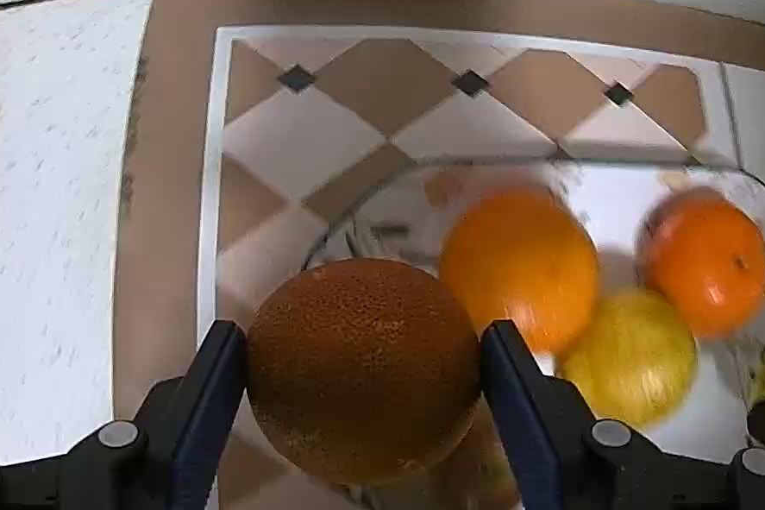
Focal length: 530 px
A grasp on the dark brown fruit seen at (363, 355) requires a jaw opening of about 0.049 m.
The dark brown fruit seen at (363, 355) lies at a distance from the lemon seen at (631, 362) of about 0.126 m.
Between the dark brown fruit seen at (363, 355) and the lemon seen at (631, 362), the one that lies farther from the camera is the lemon.
